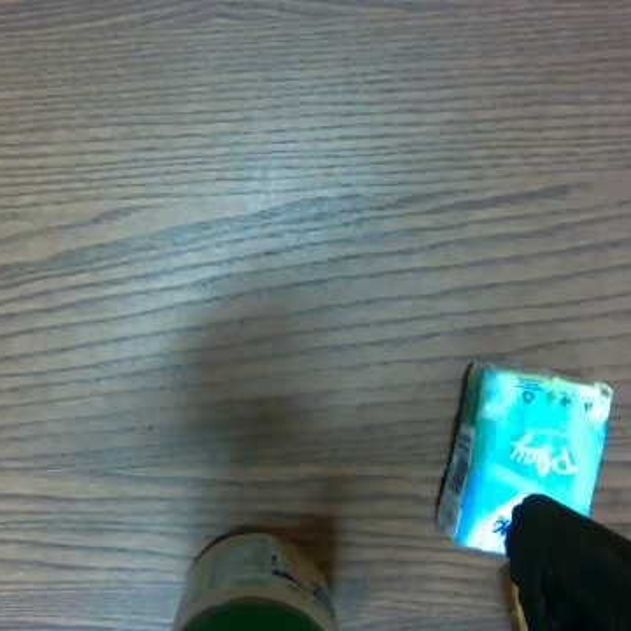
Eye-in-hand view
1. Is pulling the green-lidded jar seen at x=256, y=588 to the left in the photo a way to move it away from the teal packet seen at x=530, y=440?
Yes.
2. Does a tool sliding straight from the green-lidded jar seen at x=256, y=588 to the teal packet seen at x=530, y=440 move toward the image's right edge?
Yes.
